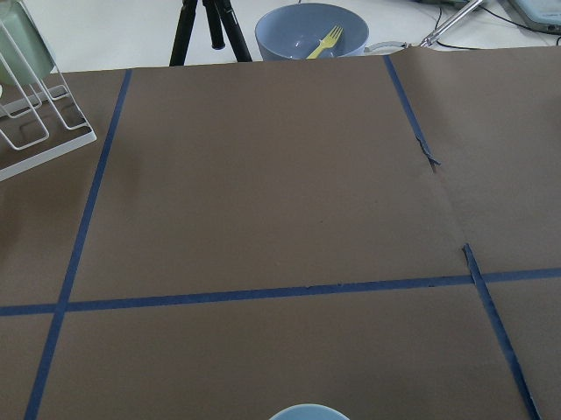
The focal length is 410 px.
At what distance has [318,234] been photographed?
0.433 meters

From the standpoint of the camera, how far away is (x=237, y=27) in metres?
0.640

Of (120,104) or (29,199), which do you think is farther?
(120,104)

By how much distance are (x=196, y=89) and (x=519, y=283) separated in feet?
1.557

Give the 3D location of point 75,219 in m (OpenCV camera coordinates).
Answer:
(-0.227, 0.008, 0.451)

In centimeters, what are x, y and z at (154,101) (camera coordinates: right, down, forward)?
(-17.9, -15.8, 57.7)

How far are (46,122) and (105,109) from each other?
0.078 metres

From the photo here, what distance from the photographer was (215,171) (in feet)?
1.612

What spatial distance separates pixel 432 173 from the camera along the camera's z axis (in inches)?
19.02

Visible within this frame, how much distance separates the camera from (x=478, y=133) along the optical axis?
0.524m

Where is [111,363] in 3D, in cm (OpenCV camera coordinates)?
(-14.7, 13.1, 35.3)

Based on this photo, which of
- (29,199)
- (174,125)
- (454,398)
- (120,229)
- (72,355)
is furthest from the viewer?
(174,125)

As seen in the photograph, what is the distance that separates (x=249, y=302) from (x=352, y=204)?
161mm

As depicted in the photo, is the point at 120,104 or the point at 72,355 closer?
the point at 72,355

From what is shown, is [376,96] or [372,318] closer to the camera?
[372,318]

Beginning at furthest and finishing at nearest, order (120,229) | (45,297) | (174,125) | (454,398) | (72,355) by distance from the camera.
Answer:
(174,125), (120,229), (45,297), (72,355), (454,398)

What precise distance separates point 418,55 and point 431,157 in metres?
0.222

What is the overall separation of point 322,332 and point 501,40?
793 mm

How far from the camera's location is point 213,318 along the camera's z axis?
0.376 metres

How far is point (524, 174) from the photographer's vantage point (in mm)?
479

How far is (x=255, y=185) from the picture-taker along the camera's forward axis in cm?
47.7

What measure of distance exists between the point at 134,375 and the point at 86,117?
37.1cm

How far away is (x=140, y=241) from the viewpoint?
43.1cm
